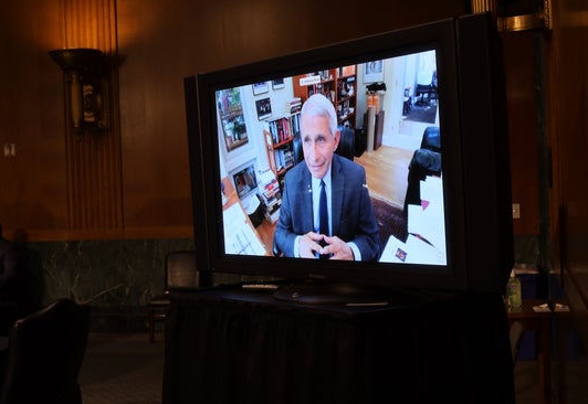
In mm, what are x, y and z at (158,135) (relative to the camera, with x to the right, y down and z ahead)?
(-1522, -751, 8627)

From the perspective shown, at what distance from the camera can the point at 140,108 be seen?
8662 mm

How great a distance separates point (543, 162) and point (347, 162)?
443 cm

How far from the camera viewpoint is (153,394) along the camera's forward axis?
574cm

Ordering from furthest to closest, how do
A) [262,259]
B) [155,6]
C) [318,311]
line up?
[155,6] → [262,259] → [318,311]

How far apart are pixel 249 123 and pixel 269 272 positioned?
53cm

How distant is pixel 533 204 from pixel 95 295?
4.80 m

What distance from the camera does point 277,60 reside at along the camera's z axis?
258cm

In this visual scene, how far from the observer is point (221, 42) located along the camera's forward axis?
845 cm

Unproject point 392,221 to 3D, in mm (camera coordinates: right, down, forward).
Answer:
(304, 60, 2392)

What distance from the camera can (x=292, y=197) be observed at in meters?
2.59

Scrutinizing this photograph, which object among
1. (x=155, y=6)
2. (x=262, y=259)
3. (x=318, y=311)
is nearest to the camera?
(x=318, y=311)

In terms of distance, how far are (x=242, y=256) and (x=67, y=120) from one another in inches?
260

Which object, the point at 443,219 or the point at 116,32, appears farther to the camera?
the point at 116,32

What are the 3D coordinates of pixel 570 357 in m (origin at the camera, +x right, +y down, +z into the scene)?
(1.04, 0.58, 2.93)

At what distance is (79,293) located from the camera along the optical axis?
8718 mm

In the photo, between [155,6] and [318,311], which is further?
[155,6]

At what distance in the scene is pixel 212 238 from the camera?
288 centimetres

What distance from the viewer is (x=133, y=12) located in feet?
28.6

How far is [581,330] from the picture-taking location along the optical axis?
8.21ft

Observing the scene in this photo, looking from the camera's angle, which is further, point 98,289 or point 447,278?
point 98,289

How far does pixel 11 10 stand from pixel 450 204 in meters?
8.11

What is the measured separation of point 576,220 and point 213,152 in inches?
51.1
